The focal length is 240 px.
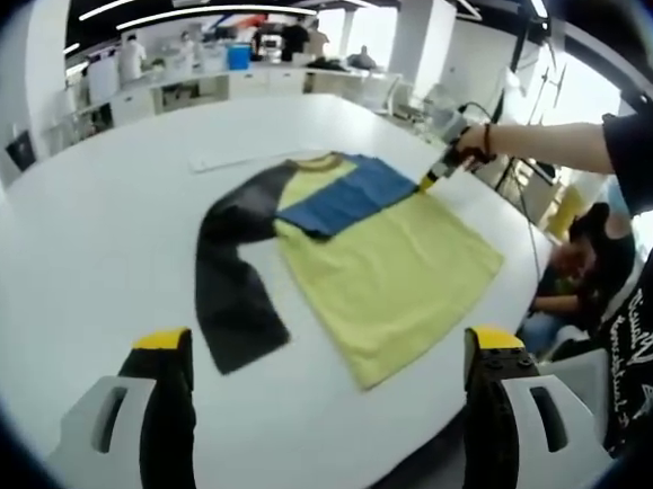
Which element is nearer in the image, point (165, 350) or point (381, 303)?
point (165, 350)

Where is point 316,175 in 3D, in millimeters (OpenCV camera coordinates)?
(-20, -138, 464)

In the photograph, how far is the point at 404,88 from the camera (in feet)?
9.598

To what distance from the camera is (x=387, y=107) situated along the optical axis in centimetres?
235.3

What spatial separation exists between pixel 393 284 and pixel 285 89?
8.076ft

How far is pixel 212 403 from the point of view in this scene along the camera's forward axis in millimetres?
175

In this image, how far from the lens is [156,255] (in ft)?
0.915

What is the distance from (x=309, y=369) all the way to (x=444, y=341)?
0.546ft

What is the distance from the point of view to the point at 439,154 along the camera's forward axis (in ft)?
2.258

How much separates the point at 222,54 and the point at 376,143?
80.84 inches

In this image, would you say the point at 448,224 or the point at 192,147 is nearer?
the point at 448,224

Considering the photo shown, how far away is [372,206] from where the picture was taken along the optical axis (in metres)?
0.414

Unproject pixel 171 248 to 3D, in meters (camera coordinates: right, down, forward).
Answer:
(-0.221, 0.008, 0.293)

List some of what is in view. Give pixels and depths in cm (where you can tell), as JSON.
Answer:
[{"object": "thin white strip", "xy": [222, 160], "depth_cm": 46.9}, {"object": "seated person", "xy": [571, 264]}, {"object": "yellow T-shirt", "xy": [402, 281], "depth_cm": 31.1}, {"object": "round white table", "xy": [91, 225]}]

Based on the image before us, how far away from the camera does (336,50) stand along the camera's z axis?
4663mm

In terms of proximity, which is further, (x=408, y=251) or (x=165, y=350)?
(x=408, y=251)

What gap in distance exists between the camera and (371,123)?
79.5cm

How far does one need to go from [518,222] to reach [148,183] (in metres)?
0.890
